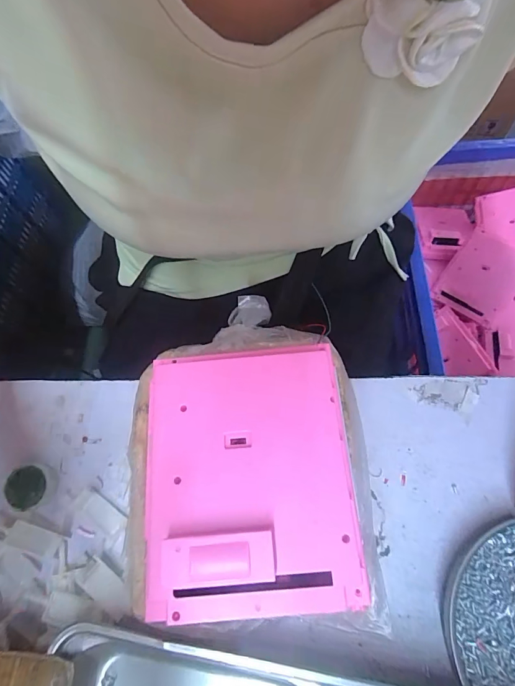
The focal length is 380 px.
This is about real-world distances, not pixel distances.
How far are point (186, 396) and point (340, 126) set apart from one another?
186 millimetres

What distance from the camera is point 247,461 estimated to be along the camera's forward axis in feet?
0.765

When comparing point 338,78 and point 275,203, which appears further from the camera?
point 275,203

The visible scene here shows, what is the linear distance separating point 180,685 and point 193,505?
12.2 cm

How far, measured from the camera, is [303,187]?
0.756 feet

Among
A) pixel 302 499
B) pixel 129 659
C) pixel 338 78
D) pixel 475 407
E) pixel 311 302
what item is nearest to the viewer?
pixel 338 78

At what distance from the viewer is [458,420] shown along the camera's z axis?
0.292 m

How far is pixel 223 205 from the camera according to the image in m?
0.237

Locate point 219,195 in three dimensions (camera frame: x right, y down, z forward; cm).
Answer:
(-2.4, -9.1, 23.2)

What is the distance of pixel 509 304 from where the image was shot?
716 millimetres

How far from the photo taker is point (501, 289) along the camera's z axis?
715 millimetres

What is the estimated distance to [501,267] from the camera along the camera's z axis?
0.720 metres

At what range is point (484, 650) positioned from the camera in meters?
0.227

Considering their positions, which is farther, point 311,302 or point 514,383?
point 311,302

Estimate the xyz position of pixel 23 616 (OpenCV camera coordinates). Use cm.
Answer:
(-15.6, 18.2, 25.0)

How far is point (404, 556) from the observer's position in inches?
10.25

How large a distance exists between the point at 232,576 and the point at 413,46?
269 mm

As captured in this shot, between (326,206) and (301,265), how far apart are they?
126mm

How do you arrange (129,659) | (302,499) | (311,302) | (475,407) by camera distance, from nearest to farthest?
(302,499) → (129,659) → (475,407) → (311,302)

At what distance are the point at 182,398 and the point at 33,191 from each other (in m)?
1.156

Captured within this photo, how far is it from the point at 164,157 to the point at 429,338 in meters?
0.507

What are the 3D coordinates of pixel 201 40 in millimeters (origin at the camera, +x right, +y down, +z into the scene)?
(-26, -139, 173)

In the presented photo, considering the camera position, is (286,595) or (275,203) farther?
(275,203)
